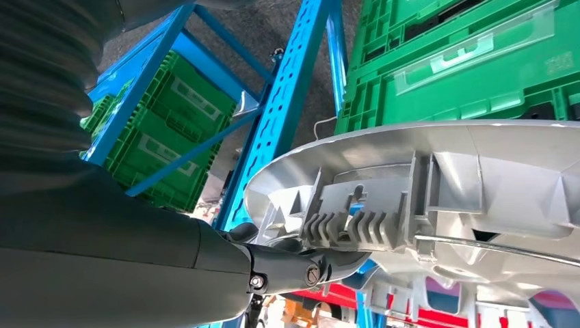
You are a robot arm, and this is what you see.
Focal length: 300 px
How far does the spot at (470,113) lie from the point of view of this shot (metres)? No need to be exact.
0.33 metres
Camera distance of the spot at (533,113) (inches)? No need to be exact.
11 inches
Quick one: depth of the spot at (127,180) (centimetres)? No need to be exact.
79 centimetres
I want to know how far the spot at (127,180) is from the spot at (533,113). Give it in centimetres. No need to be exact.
85 centimetres
